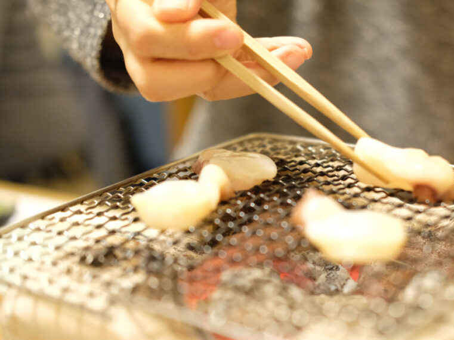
What is the distance between the white seafood piece at x=349, y=231 and the point at x=238, y=300, measured point to point?
(A) 2 inches (B) 4 inches (C) 1 inch (D) 9 inches
Answer: (A) 2 inches
What is the distance between the point at x=80, y=216 and the point at x=190, y=335, measured point to point?
(A) 4 inches (B) 3 inches
Answer: (A) 4 inches
Can you tell how far the white seafood piece at x=349, y=231 is from the camera?
(A) 23 inches (B) 6 inches (C) 12 inches (D) 3 inches
Answer: (C) 12 inches
From this vantage point, how far off is the point at x=80, y=216?
(A) 14 inches (B) 23 inches
Answer: (A) 14 inches
Estimate the camera's range to the point at x=190, y=335.
(A) 3 inches (B) 6 inches (C) 2 inches (D) 11 inches
Answer: (D) 11 inches
what is distance of the point at x=368, y=201 to the camera
(A) 14 inches (B) 28 inches (C) 56 inches
Answer: (A) 14 inches
